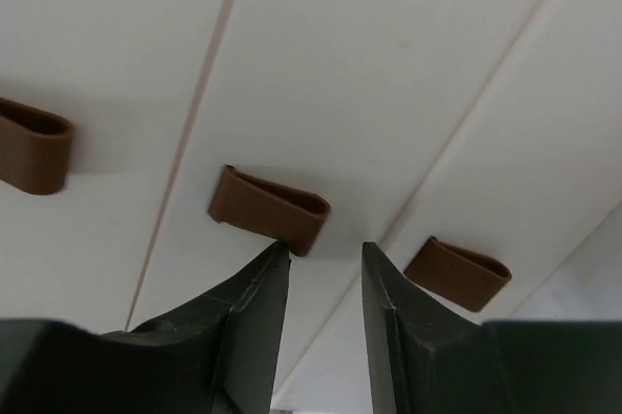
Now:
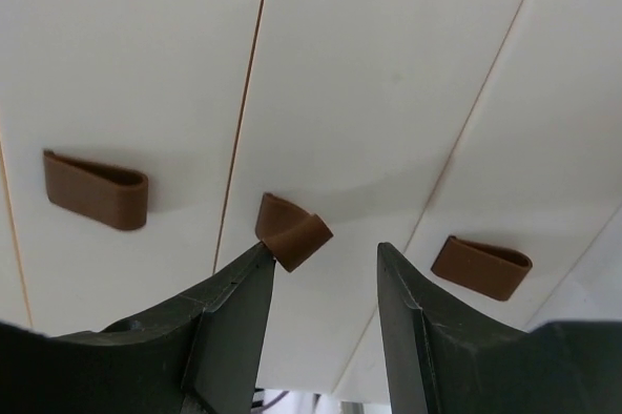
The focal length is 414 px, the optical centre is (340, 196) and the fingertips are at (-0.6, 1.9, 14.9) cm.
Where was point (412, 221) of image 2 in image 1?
[389, 218]
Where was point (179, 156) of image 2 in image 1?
[119, 104]
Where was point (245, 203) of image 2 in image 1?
[199, 175]
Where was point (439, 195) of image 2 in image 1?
[422, 194]
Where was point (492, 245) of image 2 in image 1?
[471, 251]
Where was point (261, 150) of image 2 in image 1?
[225, 115]
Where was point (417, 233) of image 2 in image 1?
[393, 231]
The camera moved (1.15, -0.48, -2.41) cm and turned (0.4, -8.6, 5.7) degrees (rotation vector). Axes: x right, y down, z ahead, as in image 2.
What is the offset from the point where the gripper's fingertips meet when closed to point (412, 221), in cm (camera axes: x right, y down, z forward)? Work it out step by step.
In image 1: (389, 218)
Lens distortion: small
Corrected for the turn = (389, 218) rotated by (-0.4, 8.6, -5.7) degrees = (456, 213)
Shift in x = 456 − 412 = 44 px
Pixels from centre = 456 − 340 = 116 px
Depth = (focal length × move right − pixels from centre × move ahead) ÷ shift = (414 × 1.15 − 116 × (-2.41)) ÷ 44 = (476.1 − (-279.56)) ÷ 44 = 755.66 ÷ 44 = 17.2 cm
Right of the camera = (x − centre x) × depth ÷ focal length = (412 − 340) × 17.2 ÷ 414 = 3.0 cm
Down from the camera = (y − centre y) × depth ÷ focal length = (221 − 196) × 17.2 ÷ 414 = 1.0 cm
From the fingertips = (right, down, depth) − fingertips = (3.0, 1.0, 17.2) − (-0.6, 1.9, 14.9) = (3.6, -0.9, 2.3) cm
Between the fingers? no
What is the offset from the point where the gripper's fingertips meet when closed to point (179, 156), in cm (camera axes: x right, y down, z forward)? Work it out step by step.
In image 1: (119, 104)
Lens distortion: small
Corrected for the turn = (119, 104) rotated by (-0.4, 8.6, -5.7) degrees = (186, 131)
Shift in y = 131 − 156 = -25 px
Pixels from centre = 131 − 196 = -65 px
Depth = (focal length × move down − pixels from centre × move ahead) ÷ shift = (414 × (-0.48) − (-65) × (-2.41)) ÷ (-25) = (-198.72 − 156.65) ÷ (-25) = -355.37 ÷ (-25) = 14.2 cm
Right of the camera = (x − centre x) × depth ÷ focal length = (179 − 340) × 14.2 ÷ 414 = -5.5 cm
Down from the camera = (y − centre y) × depth ÷ focal length = (156 − 196) × 14.2 ÷ 414 = -1.4 cm
From the fingertips = (right, down, depth) − fingertips = (-5.5, -1.4, 14.2) − (-0.6, 1.9, 14.9) = (-4.9, -3.3, -0.7) cm
Between the fingers? no
